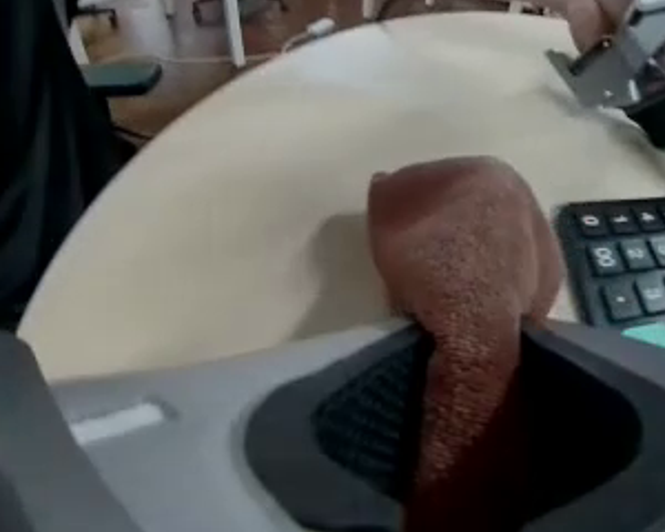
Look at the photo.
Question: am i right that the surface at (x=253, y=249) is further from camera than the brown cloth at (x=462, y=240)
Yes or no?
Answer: Yes.

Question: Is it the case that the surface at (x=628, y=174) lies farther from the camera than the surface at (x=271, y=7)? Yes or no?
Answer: No.

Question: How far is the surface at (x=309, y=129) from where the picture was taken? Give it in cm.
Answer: About 22.2 centimeters.

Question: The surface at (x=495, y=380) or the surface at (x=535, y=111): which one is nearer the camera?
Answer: The surface at (x=495, y=380).

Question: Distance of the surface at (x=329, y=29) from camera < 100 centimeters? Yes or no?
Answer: No.

